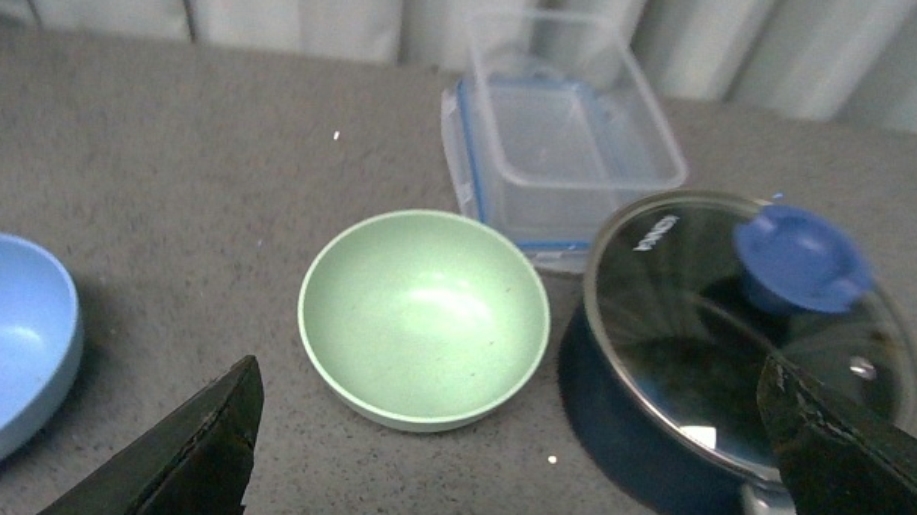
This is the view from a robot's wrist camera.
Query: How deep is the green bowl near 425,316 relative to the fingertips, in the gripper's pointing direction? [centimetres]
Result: 22.1cm
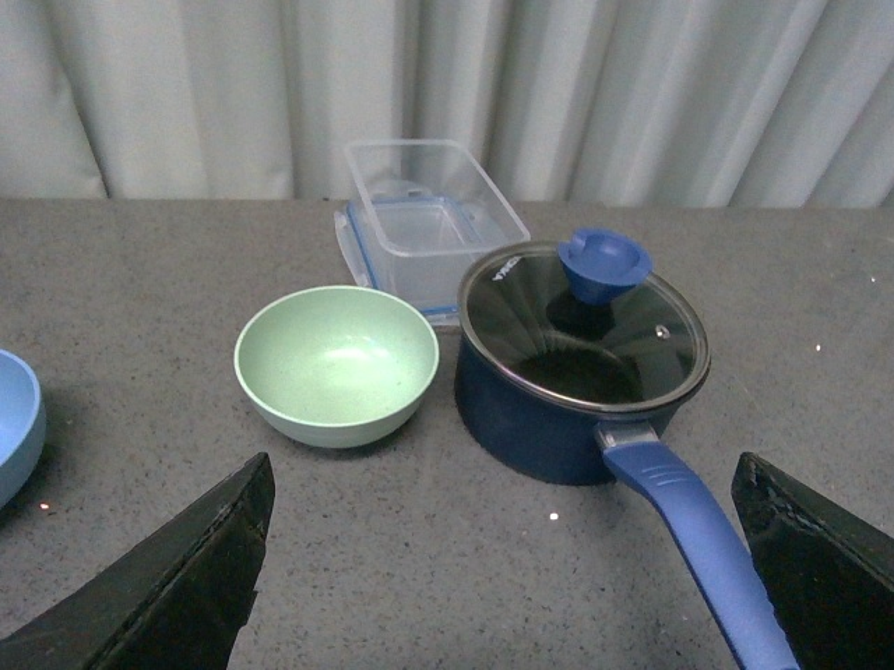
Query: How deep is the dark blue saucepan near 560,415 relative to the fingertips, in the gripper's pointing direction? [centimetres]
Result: 18.6cm
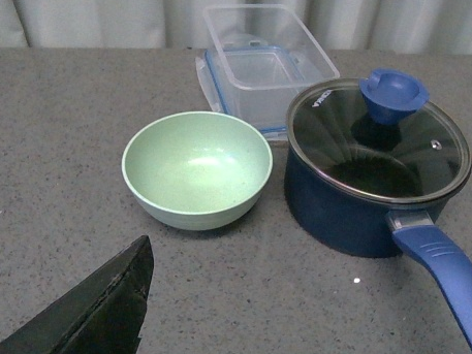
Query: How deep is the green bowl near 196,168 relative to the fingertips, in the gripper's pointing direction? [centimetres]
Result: 28.4cm
